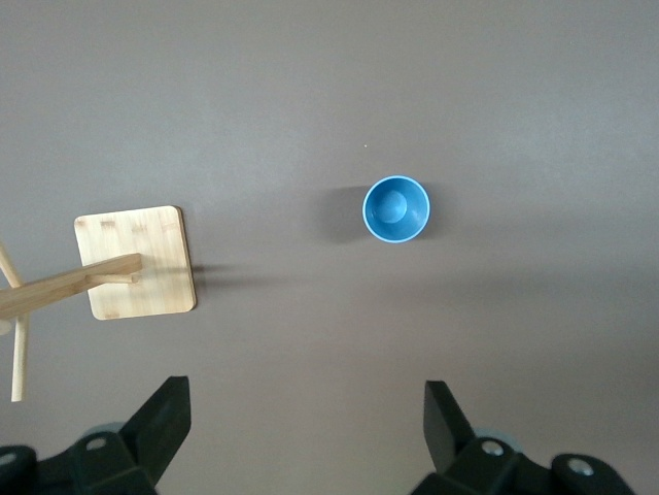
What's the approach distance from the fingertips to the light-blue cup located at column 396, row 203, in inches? 16.3 in in the pointing direction.
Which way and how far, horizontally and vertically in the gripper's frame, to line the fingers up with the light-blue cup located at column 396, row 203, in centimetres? You'd move 10.1 cm right and 9.5 cm up.
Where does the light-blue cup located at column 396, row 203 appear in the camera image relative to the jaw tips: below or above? In the camera image, the light-blue cup located at column 396, row 203 is above the jaw tips.
